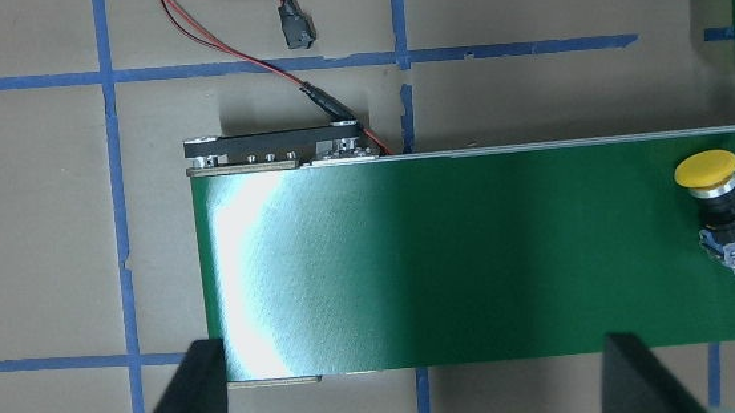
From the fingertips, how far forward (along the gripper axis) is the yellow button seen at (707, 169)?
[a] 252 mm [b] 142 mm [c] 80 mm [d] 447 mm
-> a
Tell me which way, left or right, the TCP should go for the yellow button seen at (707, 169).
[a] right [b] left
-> a
